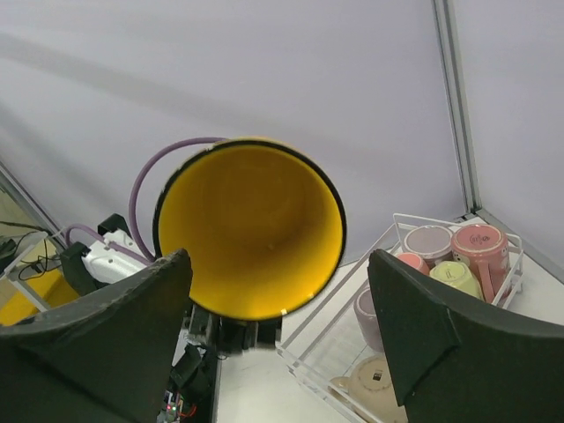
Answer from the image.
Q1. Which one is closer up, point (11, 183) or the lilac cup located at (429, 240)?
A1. Pretty sure it's the lilac cup located at (429, 240).

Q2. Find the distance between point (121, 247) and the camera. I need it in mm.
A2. Depth: 452 mm.

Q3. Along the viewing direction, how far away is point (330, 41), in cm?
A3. Around 70.9 cm.

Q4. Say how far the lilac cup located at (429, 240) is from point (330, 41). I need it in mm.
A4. Roughly 452 mm in a straight line.

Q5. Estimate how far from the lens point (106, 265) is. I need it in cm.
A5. Estimated at 43.7 cm.

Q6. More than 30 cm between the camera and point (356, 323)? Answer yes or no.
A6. Yes.

